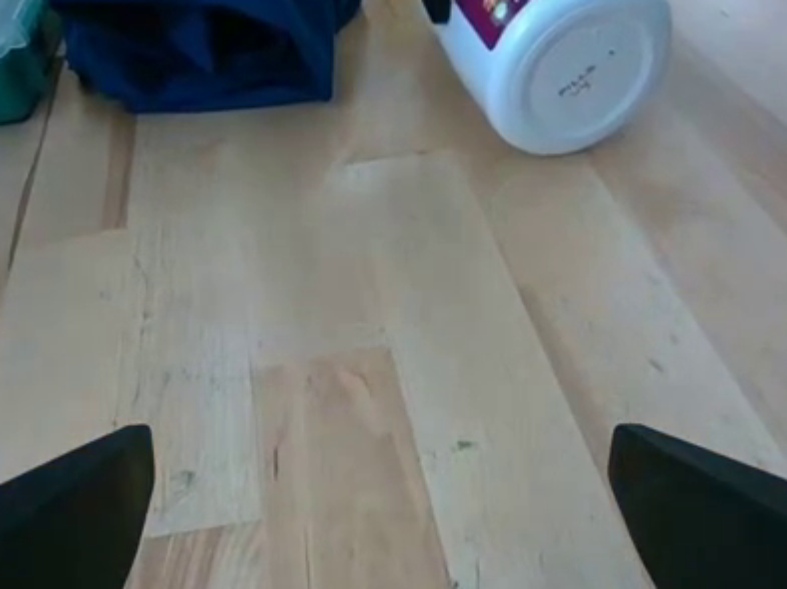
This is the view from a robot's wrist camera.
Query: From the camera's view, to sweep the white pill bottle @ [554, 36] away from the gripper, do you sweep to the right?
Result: Yes
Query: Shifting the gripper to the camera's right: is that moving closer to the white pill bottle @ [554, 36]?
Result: Yes
